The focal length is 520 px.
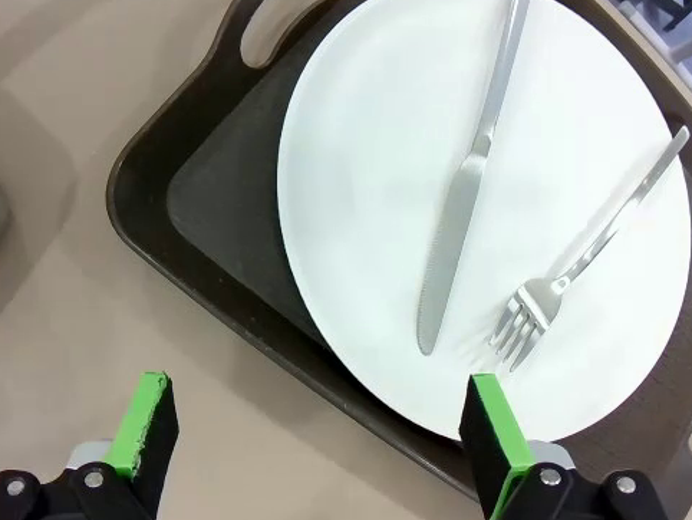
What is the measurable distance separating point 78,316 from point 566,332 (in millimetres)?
248

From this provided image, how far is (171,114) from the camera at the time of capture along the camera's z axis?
0.218 meters

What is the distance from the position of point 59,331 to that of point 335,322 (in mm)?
130

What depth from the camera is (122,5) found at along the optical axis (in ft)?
0.777

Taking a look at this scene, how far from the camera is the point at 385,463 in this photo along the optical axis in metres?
0.248

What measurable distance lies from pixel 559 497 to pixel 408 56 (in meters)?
0.222

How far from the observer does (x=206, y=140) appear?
0.791ft

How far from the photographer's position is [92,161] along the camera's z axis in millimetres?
228

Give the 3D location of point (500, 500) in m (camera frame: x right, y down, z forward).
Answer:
(0.034, 0.053, 0.103)

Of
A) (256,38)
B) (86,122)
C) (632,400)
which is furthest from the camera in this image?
(632,400)

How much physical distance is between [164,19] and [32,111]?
0.084 metres

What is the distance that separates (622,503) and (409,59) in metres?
0.225

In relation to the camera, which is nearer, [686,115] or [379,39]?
[379,39]

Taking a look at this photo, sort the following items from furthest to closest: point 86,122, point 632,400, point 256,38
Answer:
point 632,400 → point 256,38 → point 86,122

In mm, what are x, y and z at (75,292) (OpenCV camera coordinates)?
(-126, 16, 222)

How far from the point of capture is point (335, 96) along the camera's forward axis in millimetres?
236

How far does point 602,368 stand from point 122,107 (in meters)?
0.287

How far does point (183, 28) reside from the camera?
0.798ft

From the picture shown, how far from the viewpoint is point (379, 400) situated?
0.793 ft

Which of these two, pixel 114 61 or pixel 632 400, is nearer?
pixel 114 61

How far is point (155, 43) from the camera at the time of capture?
0.239 m

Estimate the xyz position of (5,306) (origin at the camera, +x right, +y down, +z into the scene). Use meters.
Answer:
(-0.163, 0.024, 0.212)
